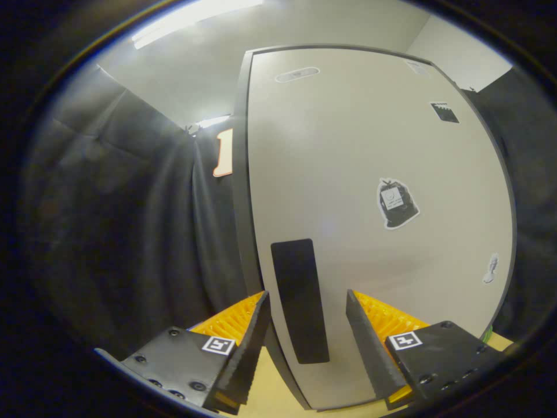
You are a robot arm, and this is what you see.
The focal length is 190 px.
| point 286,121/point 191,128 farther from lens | point 191,128 |
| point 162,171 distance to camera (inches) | 27.2 |
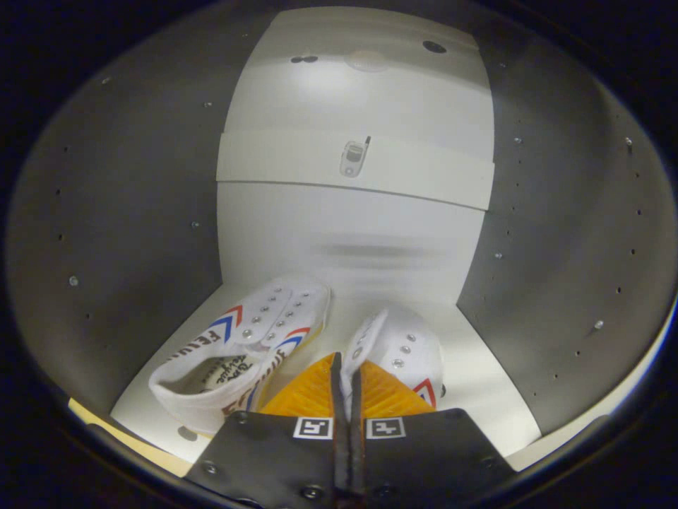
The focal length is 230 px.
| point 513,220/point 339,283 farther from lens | point 339,283 |
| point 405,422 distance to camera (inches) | 2.3 |
